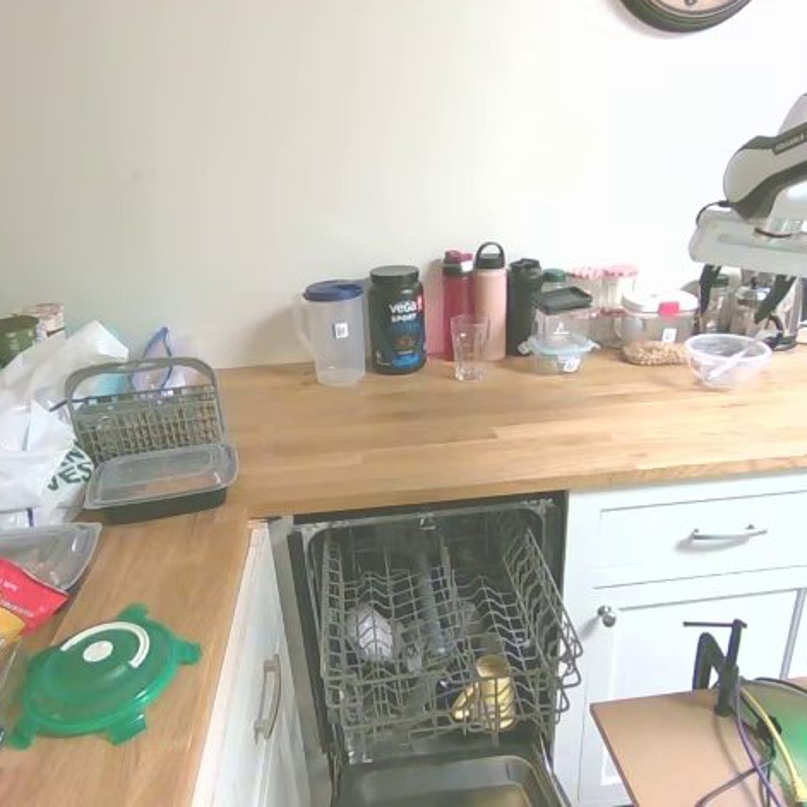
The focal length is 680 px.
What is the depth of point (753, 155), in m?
0.820
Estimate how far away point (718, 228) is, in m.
0.990
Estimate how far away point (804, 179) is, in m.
0.755
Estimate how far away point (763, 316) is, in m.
1.073
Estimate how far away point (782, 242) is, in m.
0.987
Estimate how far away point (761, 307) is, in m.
1.075
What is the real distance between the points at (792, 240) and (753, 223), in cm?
7.1
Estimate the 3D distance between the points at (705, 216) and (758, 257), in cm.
10.1
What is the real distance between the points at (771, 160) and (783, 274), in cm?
28.8
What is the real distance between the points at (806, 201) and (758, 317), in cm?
29.7
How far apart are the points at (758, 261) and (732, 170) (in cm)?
21.5
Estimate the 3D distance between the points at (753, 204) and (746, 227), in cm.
16.7
